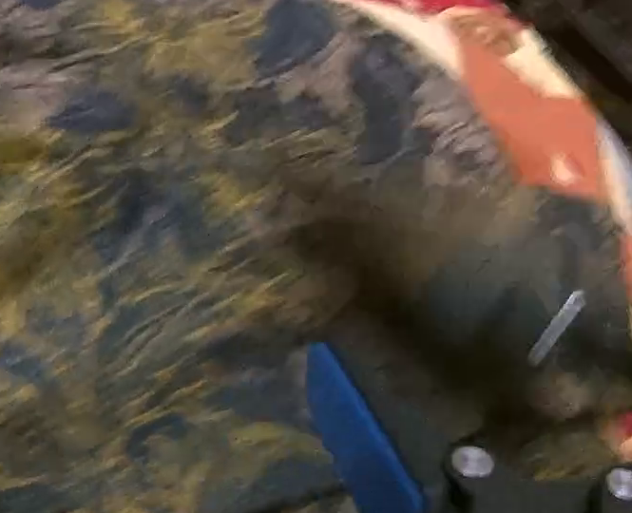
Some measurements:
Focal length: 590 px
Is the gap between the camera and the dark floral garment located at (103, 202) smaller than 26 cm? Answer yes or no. yes
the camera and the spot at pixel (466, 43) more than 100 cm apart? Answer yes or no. no
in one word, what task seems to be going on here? manipulation
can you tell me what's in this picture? a blurry close-up of dark, mottled fabric with yellowish and bluish patches, an orange and cream area at the top right, and a blue gripper finger at the bottom.
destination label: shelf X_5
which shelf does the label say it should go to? shelf X_5
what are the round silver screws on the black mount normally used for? they fasten parts together.
